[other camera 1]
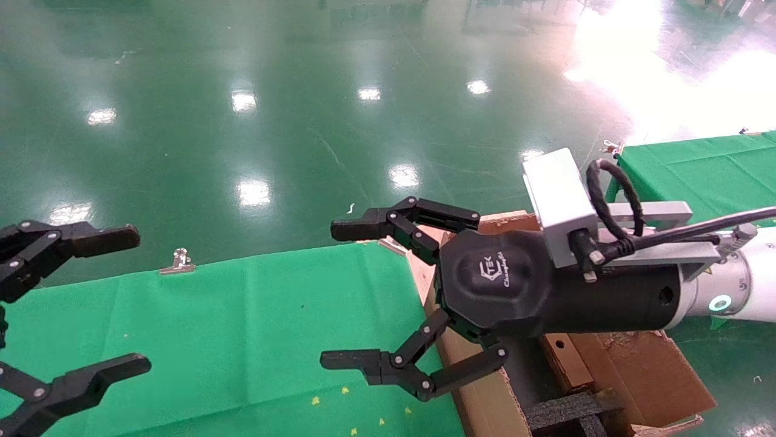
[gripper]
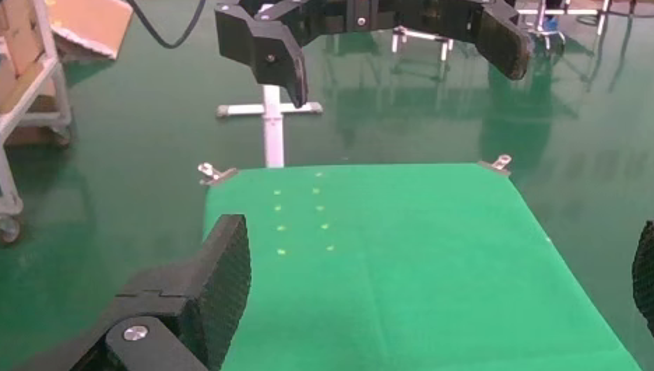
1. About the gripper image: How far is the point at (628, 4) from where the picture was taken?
Relative to the camera, the point at (628, 4) sits at a depth of 4.39 m.
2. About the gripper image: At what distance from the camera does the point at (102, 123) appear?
In camera coordinates, the point at (102, 123) has a depth of 2.81 m.
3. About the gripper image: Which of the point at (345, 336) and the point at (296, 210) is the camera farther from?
Of the point at (345, 336) and the point at (296, 210), the more distant from the viewpoint is the point at (296, 210).
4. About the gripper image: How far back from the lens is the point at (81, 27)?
Judging by eye, the point at (81, 27) is 3.44 m from the camera.
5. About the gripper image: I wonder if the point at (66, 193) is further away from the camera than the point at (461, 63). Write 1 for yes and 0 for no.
0
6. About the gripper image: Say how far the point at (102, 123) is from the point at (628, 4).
The straight-line distance between the point at (102, 123) and the point at (628, 4) is 3.77 m.
